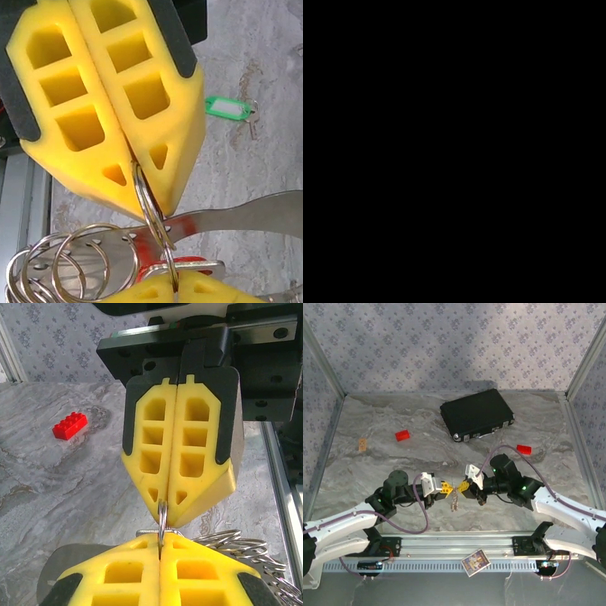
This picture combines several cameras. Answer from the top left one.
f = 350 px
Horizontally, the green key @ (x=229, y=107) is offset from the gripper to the right.
